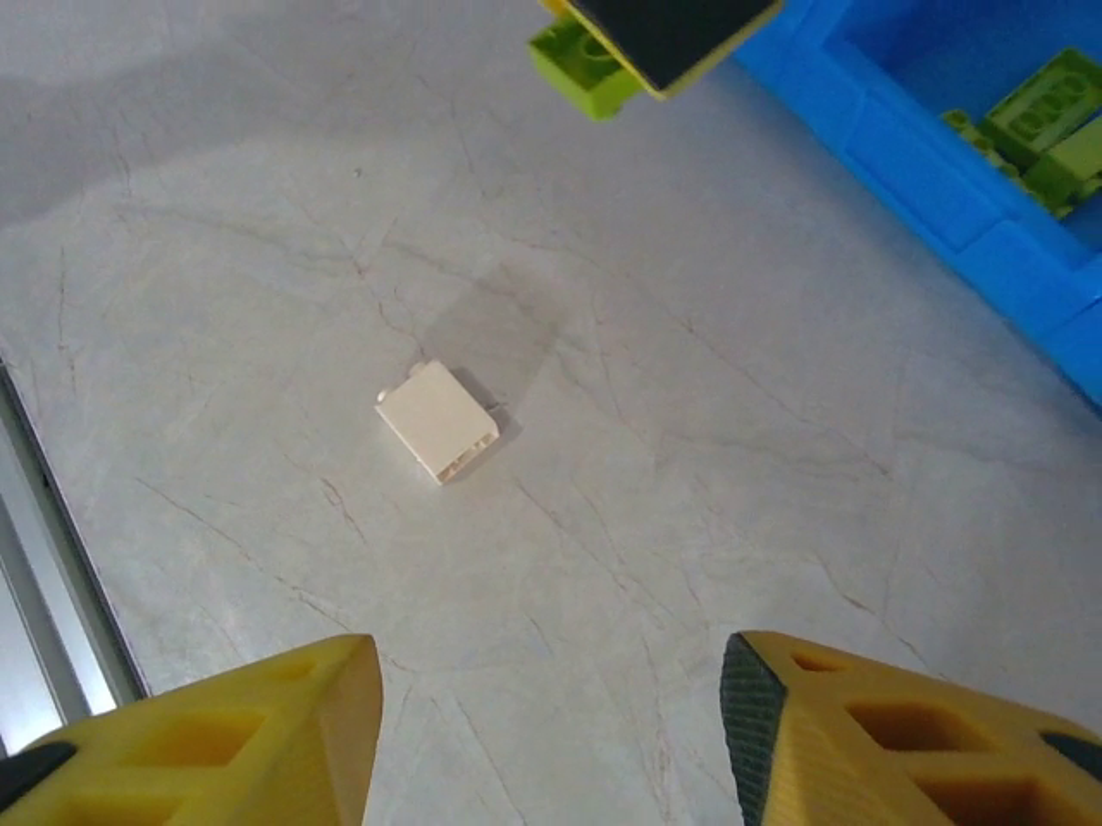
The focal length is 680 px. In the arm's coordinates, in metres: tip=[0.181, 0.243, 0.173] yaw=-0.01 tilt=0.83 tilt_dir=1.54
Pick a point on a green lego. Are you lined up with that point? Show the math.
Green lego: at (572, 61)
Spot straight below the gripper: (544, 675)
Error right in the picture ≈ 0.008 m
Error up in the picture ≈ 0.145 m
Picture right, in the arm's axes = (cos(yaw), sin(yaw)) = (cos(-0.01), sin(-0.01)) = (1.000, -0.010)
Picture up, in the arm's axes = (-sin(yaw), cos(yaw)) = (0.010, 1.000)
Move = error right × picture right + error up × picture up = 0.008 × (1.000, -0.010) + 0.145 × (0.010, 1.000) = (0.009, 0.145) m
Goal = tip + move = (0.181, 0.243) + (0.009, 0.145) = (0.190, 0.388) m
Distance to move = √(0.009² + 0.145²) = 0.145 m
Lined up (within 0.02 m)? 0.145 ≥ 0.02, so no
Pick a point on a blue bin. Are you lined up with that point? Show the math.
Blue bin: at (870, 69)
Spot straight below the gripper: (544, 675)
Error right in the picture ≈ 0.130 m
Error up in the picture ≈ 0.219 m
Picture right, in the arm's axes = (cos(yaw), sin(yaw)) = (cos(-0.01), sin(-0.01)) = (1.000, -0.010)
Picture up, in the arm's axes = (-sin(yaw), cos(yaw)) = (0.010, 1.000)
Move = error right × picture right + error up × picture up = 0.130 × (1.000, -0.010) + 0.219 × (0.010, 1.000) = (0.132, 0.218) m
Goal = tip + move = (0.181, 0.243) + (0.132, 0.218) = (0.313, 0.461) m
Distance to move = √(0.132² + 0.218²) = 0.255 m
Lined up (within 0.02 m)? 0.255 ≥ 0.02, so no
